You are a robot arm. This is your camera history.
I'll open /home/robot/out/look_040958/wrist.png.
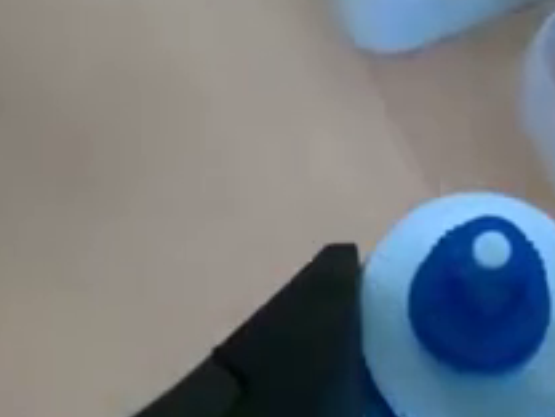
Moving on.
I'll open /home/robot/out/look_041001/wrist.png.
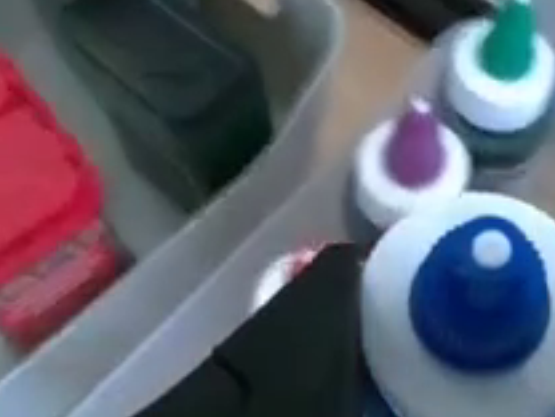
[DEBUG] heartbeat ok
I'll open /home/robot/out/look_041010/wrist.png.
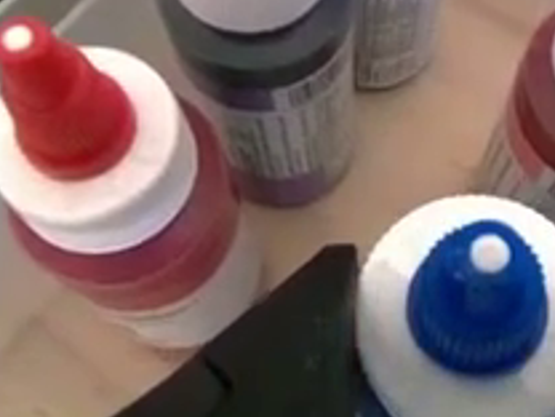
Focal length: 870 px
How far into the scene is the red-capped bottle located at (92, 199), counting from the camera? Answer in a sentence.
The red-capped bottle located at (92, 199) sits 12.0 cm from the camera.
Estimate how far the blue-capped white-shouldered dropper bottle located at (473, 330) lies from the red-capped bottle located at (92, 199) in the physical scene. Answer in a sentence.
Going straight from the red-capped bottle located at (92, 199) to the blue-capped white-shouldered dropper bottle located at (473, 330) covers 5.7 cm.
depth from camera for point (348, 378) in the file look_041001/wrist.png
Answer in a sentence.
The estimated depth of point (348, 378) in the file look_041001/wrist.png from the camera is 8.5 cm.
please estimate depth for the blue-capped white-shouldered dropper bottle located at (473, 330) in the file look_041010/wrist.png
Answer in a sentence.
The camera's distance to the blue-capped white-shouldered dropper bottle located at (473, 330) in the file look_041010/wrist.png comes out to 8.5 cm.
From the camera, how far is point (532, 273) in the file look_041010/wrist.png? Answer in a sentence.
Measured from the camera, point (532, 273) in the file look_041010/wrist.png is 8.4 cm away.
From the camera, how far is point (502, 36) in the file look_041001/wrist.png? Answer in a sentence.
The camera's distance to point (502, 36) in the file look_041001/wrist.png comes out to 20.7 cm.
